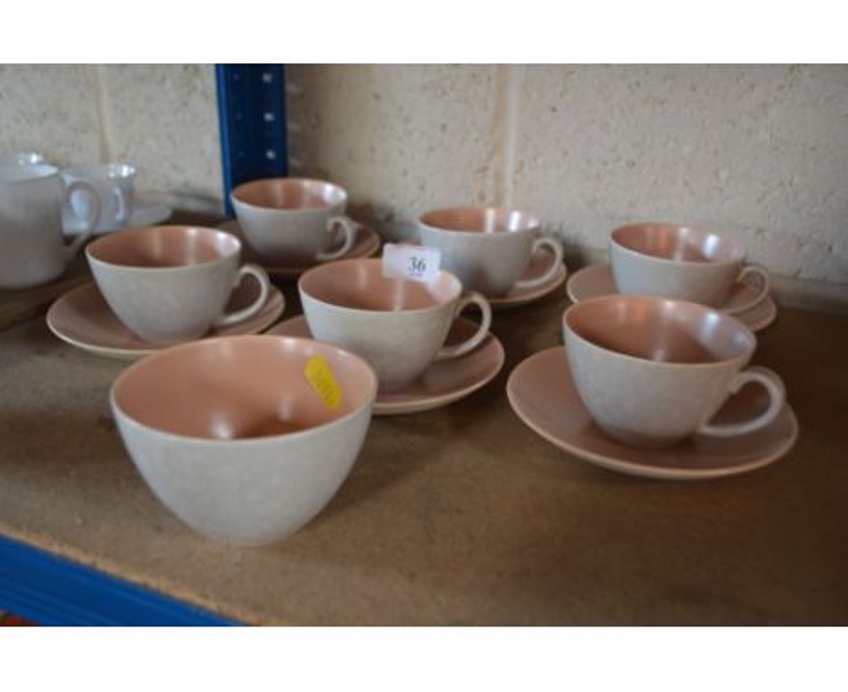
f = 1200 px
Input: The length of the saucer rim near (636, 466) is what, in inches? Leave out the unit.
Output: 5.3
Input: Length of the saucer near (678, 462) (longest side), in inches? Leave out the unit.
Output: 5.6
